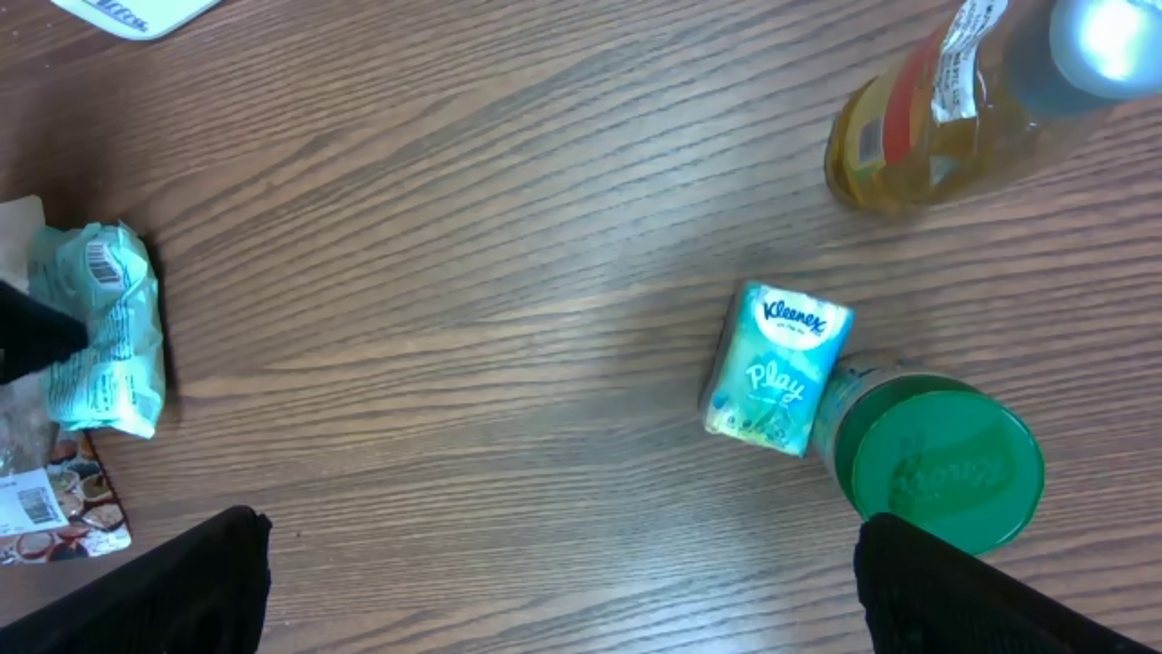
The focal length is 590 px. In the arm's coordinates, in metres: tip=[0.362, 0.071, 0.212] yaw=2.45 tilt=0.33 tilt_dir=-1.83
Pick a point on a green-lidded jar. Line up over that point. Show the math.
Green-lidded jar: pixel (930, 453)
Going straight down, the gripper lands at: (636, 339)
Error right in the image ≈ 0.112 m
Error up in the image ≈ -0.025 m
Image right, in the arm's axes = (cos(yaw), sin(yaw)) = (cos(2.45), sin(2.45)) = (-0.770, 0.638)
Image up, in the arm's axes = (-sin(yaw), cos(yaw)) = (-0.638, -0.770)
Move = error right × image right + error up × image up = 0.112 × (-0.770, 0.638) + (-0.025) × (-0.638, -0.770) = (-0.070, 0.091) m
Goal = tip + move = (0.362, 0.071) + (-0.070, 0.091) = (0.292, 0.162) m
Length of the move = √((-0.070)² + 0.091²) = 0.115 m
Lined up before moving (within 0.02 m)? 0.115 ≥ 0.02, so no
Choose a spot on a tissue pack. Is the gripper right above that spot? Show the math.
Tissue pack: pixel (785, 333)
Going straight down, the gripper lands at: (636, 339)
Error right in the image ≈ 0.068 m
Error up in the image ≈ 0.010 m
Image right, in the arm's axes = (cos(yaw), sin(yaw)) = (cos(2.45), sin(2.45)) = (-0.770, 0.638)
Image up, in the arm's axes = (-sin(yaw), cos(yaw)) = (-0.638, -0.770)
Move = error right × image right + error up × image up = 0.068 × (-0.770, 0.638) + 0.010 × (-0.638, -0.770) = (-0.059, 0.036) m
Goal = tip + move = (0.362, 0.071) + (-0.059, 0.036) = (0.303, 0.107) m
Length of the move = √((-0.059)² + 0.036²) = 0.069 m
Lined up (within 0.02 m)? 0.069 ≥ 0.02, so no
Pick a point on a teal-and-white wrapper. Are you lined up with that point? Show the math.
Teal-and-white wrapper: pixel (91, 273)
Going straight down, the gripper lands at: (636, 339)
Error right in the image ≈ -0.312 m
Error up in the image ≈ 0.031 m
Image right, in the arm's axes = (cos(yaw), sin(yaw)) = (cos(2.45), sin(2.45)) = (-0.770, 0.638)
Image up, in the arm's axes = (-sin(yaw), cos(yaw)) = (-0.638, -0.770)
Move = error right × image right + error up × image up = -0.312 × (-0.770, 0.638) + 0.031 × (-0.638, -0.770) = (0.220, -0.223) m
Goal = tip + move = (0.362, 0.071) + (0.220, -0.223) = (0.582, -0.152) m
Length of the move = √(0.220² + (-0.223)²) = 0.313 m
Lined up (within 0.02 m)? 0.313 ≥ 0.02, so no
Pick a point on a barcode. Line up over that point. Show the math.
Barcode: pixel (33, 498)
Going straight down, the gripper lands at: (636, 339)
Error right in the image ≈ -0.361 m
Error up in the image ≈ -0.105 m
Image right, in the arm's axes = (cos(yaw), sin(yaw)) = (cos(2.45), sin(2.45)) = (-0.770, 0.638)
Image up, in the arm's axes = (-sin(yaw), cos(yaw)) = (-0.638, -0.770)
Move = error right × image right + error up × image up = -0.361 × (-0.770, 0.638) + (-0.105) × (-0.638, -0.770) = (0.345, -0.149) m
Goal = tip + move = (0.362, 0.071) + (0.345, -0.149) = (0.707, -0.078) m
Length of the move = √(0.345² + (-0.149)²) = 0.376 m
Lined up before moving (within 0.02 m)? 0.376 ≥ 0.02, so no
